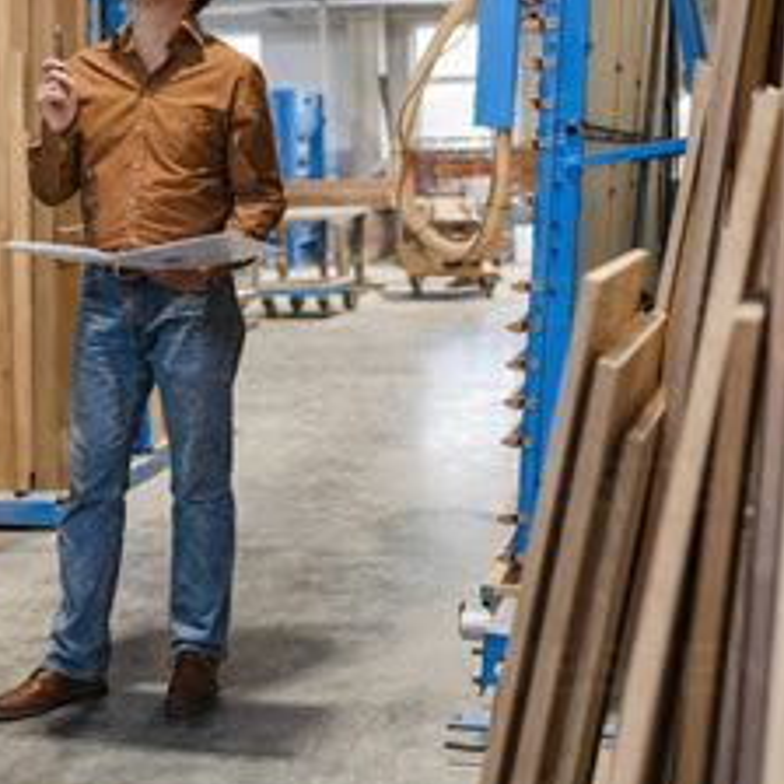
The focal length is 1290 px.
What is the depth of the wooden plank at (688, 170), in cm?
195.1
